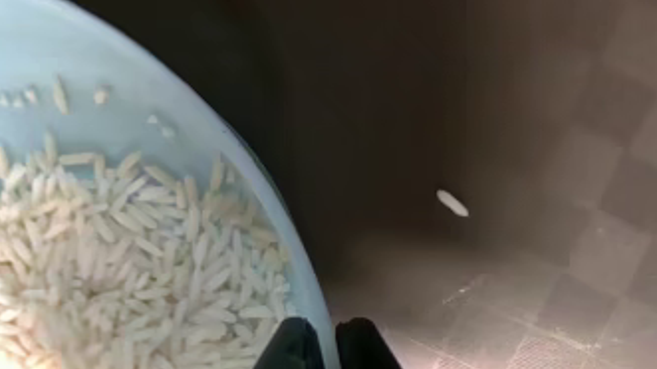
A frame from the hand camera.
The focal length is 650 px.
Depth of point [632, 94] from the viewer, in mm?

Somewhere near 113 mm.

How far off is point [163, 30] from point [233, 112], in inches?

0.8 in

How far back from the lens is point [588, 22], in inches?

The camera is 4.4 in from point [588, 22].

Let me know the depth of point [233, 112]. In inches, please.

4.7 in, roughly.

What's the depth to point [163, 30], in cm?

Approximately 11.8 cm.

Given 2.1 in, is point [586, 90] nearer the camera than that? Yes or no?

No

